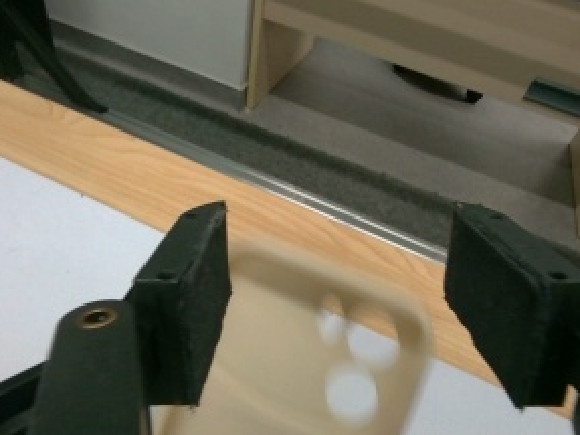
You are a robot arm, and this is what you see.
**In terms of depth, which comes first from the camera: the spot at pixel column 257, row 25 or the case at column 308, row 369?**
case at column 308, row 369

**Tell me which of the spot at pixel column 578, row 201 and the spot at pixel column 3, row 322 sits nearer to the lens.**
spot at pixel column 3, row 322

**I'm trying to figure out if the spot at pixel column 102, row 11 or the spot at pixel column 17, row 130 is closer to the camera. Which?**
spot at pixel column 17, row 130

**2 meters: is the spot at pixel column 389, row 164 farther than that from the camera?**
No

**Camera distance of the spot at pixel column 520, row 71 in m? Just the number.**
1.11

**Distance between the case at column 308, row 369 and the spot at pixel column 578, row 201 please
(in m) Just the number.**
1.52

